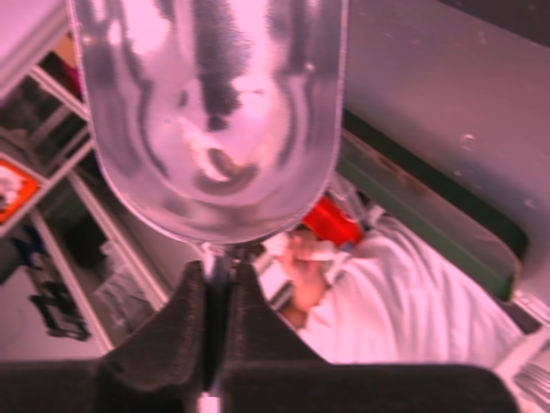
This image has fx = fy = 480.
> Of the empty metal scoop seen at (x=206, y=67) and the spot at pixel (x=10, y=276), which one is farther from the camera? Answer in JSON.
{"answer": "spot at pixel (x=10, y=276)"}
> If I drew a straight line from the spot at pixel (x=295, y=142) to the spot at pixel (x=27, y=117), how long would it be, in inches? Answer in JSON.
{"answer_in": 117.6}
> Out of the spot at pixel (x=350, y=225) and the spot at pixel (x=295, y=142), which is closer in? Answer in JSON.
{"answer": "spot at pixel (x=295, y=142)"}
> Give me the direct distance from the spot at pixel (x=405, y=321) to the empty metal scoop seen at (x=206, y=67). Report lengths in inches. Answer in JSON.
{"answer_in": 32.5}
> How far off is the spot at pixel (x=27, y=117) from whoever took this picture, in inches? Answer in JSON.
{"answer_in": 105.5}
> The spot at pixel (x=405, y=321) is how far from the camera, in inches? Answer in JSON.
{"answer_in": 33.8}
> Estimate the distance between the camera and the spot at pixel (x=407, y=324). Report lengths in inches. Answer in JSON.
{"answer_in": 33.7}
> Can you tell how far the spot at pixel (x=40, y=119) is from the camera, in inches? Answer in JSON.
{"answer_in": 105.9}
